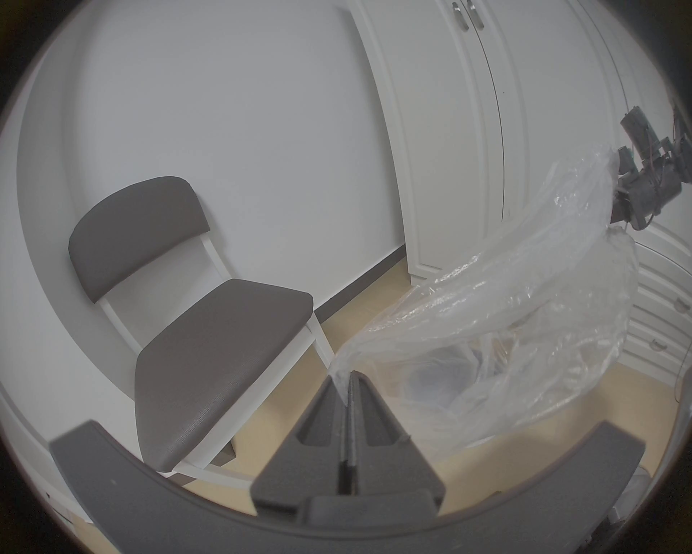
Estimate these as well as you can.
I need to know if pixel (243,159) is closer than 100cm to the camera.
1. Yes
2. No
1
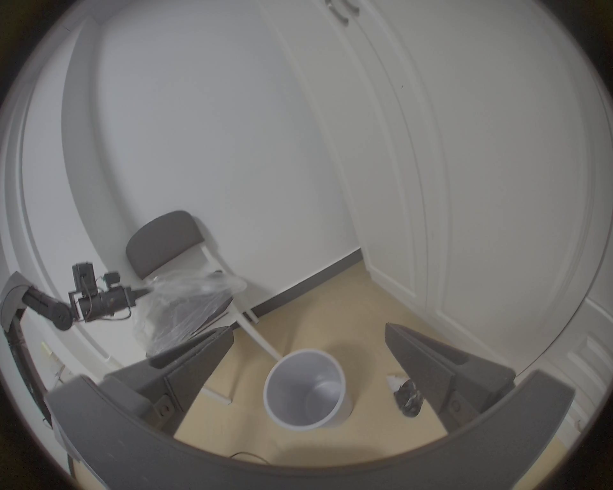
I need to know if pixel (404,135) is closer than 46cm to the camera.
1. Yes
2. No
1
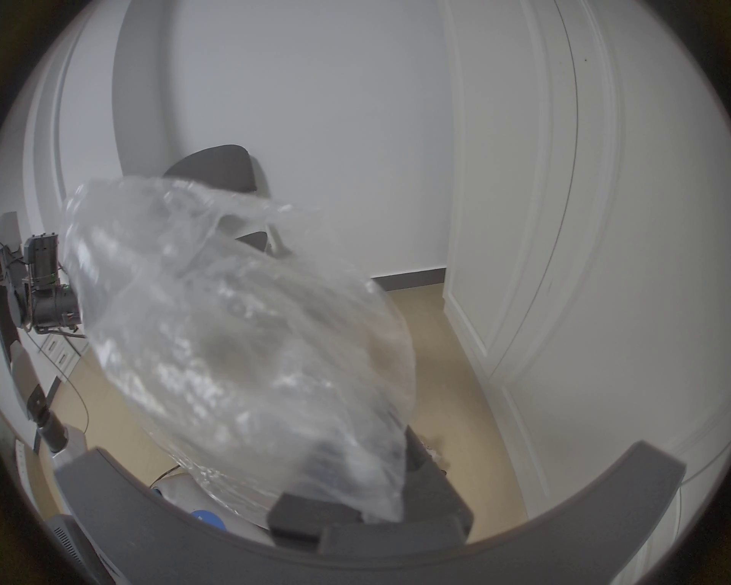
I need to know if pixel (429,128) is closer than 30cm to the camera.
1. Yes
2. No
2
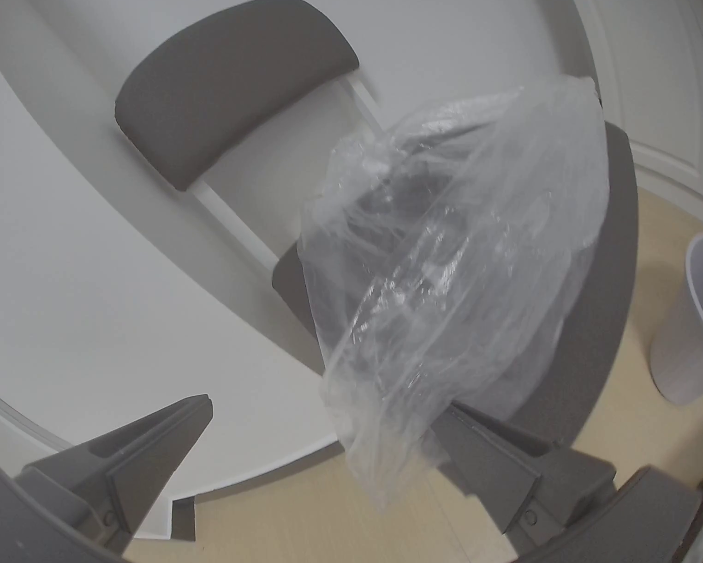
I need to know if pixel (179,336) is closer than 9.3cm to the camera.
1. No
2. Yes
1
